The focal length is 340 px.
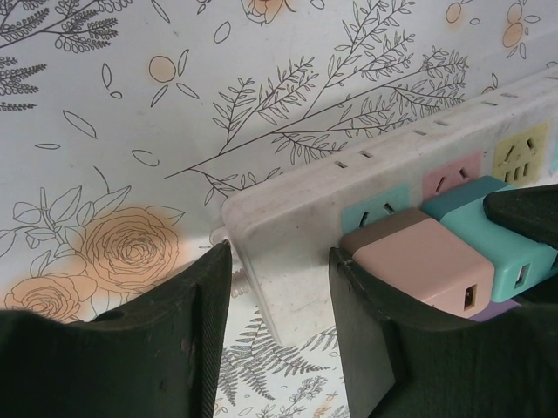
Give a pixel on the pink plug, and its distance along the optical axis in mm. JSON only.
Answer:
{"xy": [428, 260], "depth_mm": 124}

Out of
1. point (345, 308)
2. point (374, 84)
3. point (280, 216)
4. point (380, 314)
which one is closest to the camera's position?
point (380, 314)

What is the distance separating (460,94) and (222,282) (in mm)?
154

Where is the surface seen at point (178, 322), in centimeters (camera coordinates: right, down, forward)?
(-2.2, 2.5, 7.5)

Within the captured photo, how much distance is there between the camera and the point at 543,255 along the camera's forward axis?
0.123 m

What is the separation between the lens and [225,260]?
0.432 feet

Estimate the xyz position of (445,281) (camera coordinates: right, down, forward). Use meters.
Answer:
(0.058, 0.025, 0.115)

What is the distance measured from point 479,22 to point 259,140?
0.122 m

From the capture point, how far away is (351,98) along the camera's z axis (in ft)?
0.510

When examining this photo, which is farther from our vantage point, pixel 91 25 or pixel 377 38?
pixel 377 38

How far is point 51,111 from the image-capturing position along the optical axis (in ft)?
0.381

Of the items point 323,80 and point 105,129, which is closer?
point 105,129

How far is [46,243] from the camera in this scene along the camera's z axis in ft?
0.441

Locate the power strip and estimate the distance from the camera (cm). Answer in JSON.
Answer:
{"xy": [289, 225], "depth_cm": 13.5}

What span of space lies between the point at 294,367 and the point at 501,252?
15.3 cm

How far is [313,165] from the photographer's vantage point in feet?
0.508

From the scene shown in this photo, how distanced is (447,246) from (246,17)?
11.4 cm

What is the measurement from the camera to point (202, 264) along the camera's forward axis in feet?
0.385

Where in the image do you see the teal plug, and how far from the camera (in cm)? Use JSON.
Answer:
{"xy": [498, 235], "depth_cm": 12.8}

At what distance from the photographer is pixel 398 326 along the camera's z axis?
64 millimetres
